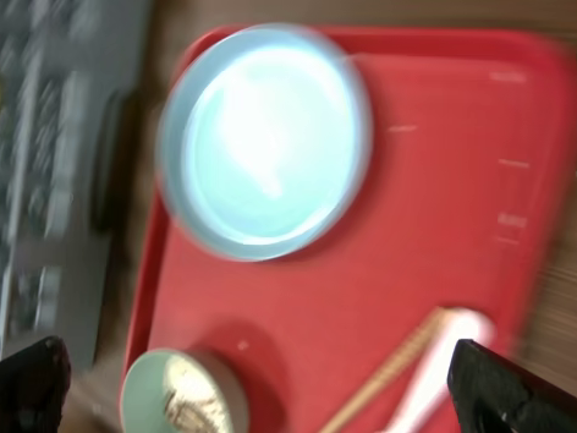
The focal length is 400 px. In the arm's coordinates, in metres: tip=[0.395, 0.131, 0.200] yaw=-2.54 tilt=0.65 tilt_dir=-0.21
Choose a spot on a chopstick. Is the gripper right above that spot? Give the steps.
Chopstick: pixel (413, 346)
Where the gripper would land: (398, 267)
Gap right in the image ≈ 0.010 m
Gap up in the image ≈ -0.054 m
Image right, in the arm's axes = (cos(yaw), sin(yaw)) = (cos(-2.54), sin(-2.54)) = (-0.824, -0.566)
Image up, in the arm's axes = (-sin(yaw), cos(yaw)) = (0.566, -0.824)
Move = gap right * image right + gap up * image up = 0.010 * (-0.824, -0.566) + (-0.054) * (0.566, -0.824) = (-0.039, 0.039) m
Target = tip + move = (0.395, 0.131) + (-0.039, 0.039) = (0.356, 0.170) m
Distance to move = sqrt((-0.039)^2 + 0.039^2) = 0.055 m
Lined up (within 0.02 m)? 0.055 >= 0.02, so no
